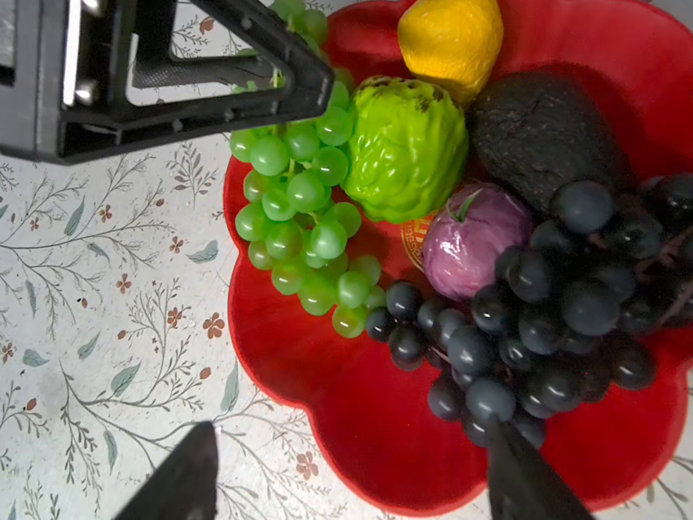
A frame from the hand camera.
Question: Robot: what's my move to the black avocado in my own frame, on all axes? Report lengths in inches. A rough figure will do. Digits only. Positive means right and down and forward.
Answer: 3, -1, 5

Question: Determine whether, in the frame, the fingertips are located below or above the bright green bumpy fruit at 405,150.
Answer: Below

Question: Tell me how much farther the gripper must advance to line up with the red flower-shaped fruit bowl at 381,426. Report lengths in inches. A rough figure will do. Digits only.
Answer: 3

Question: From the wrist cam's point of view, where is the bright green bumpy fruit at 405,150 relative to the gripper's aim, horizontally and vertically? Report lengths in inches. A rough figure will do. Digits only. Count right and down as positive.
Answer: 1, -1

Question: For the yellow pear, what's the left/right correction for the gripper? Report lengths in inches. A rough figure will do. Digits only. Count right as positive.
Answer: 2

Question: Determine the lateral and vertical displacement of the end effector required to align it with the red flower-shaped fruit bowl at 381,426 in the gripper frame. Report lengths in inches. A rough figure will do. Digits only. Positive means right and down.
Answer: 1, 4

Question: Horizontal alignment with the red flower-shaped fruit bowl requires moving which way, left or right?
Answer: right

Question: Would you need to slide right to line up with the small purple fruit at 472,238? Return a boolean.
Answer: True

